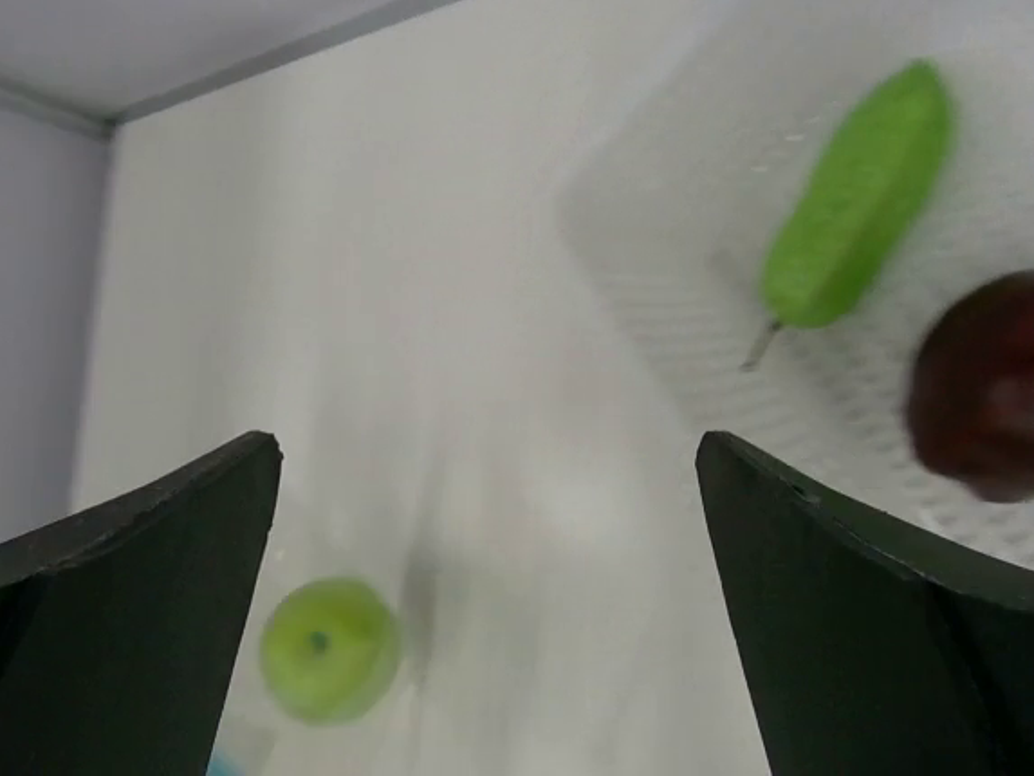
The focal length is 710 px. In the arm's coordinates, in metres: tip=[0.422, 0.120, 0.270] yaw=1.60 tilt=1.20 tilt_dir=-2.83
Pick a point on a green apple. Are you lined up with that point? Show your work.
Green apple: at (331, 641)
Going straight down, the gripper lands at: (787, 485)
Gap right in the image ≈ -0.227 m
Gap up in the image ≈ -0.081 m
Image right, in the arm's axes = (cos(yaw), sin(yaw)) = (cos(1.60), sin(1.60)) = (-0.029, 1.000)
Image up, in the arm's axes = (-sin(yaw), cos(yaw)) = (-1.000, -0.029)
Move = gap right × image right + gap up × image up = -0.227 × (-0.029, 1.000) + (-0.081) × (-1.000, -0.029) = (0.088, -0.225) m
Goal = tip + move = (0.422, 0.120) + (0.088, -0.225) = (0.510, -0.105) m
Distance to move = √(0.088² + (-0.225)²) = 0.242 m
Lined up (within 0.02 m)? 0.242 ≥ 0.02, so no
